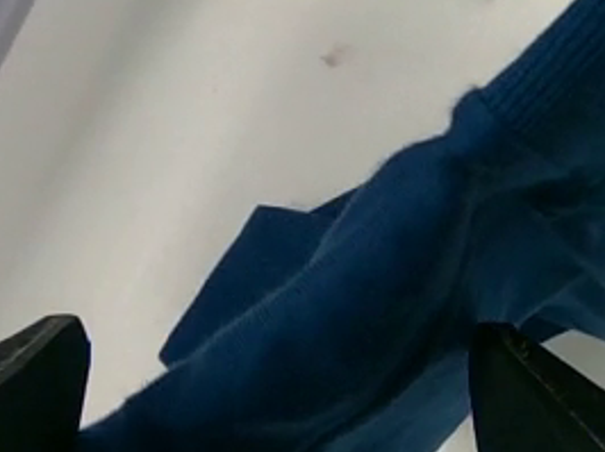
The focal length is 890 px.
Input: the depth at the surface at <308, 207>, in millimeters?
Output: The depth of the surface at <308, 207> is 571 mm.
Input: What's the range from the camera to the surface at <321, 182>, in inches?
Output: The camera is separated from the surface at <321, 182> by 22.5 in.
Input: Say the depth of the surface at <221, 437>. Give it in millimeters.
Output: In camera coordinates, the surface at <221, 437> has a depth of 137 mm.
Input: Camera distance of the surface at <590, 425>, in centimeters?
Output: The surface at <590, 425> appears at a camera distance of 9.5 cm.
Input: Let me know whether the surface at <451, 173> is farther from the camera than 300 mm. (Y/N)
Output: N
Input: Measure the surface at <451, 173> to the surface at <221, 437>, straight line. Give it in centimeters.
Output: The distance of the surface at <451, 173> from the surface at <221, 437> is about 5.3 cm.
